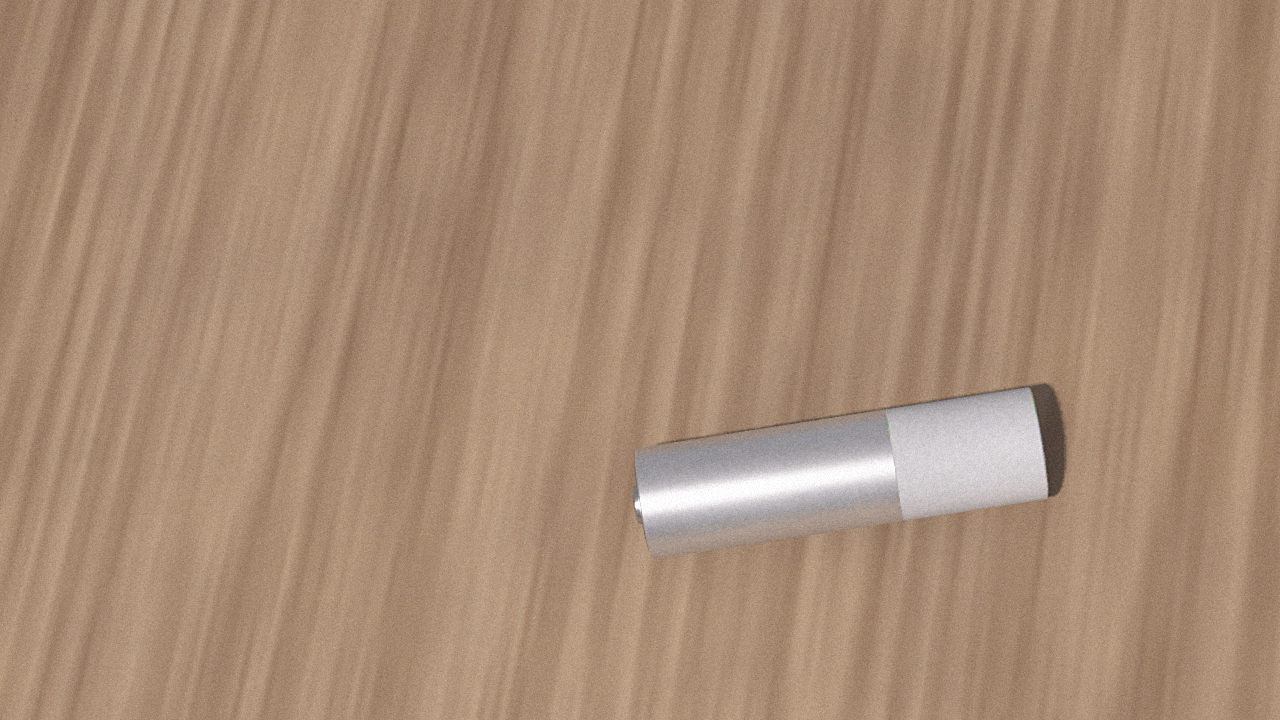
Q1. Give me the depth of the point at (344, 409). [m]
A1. 0.51

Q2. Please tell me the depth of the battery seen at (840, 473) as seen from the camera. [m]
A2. 0.47

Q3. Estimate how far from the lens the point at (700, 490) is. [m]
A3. 0.47

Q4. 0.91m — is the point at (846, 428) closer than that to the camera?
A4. yes

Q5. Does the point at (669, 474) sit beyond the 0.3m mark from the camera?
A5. yes

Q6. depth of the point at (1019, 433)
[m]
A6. 0.47

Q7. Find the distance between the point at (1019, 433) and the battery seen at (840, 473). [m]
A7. 0.03

